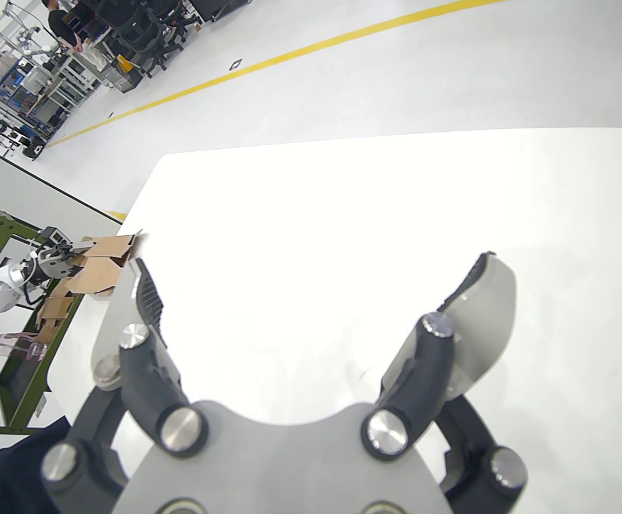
nearest to cam (the spot at pixel (155, 124)|the green cart at (6, 227)):
green cart at (6, 227)
further back: the spot at pixel (547, 3) or the spot at pixel (353, 401):
spot at pixel (547, 3)
range to the spot at pixel (462, 314) (centimetres):
8.0
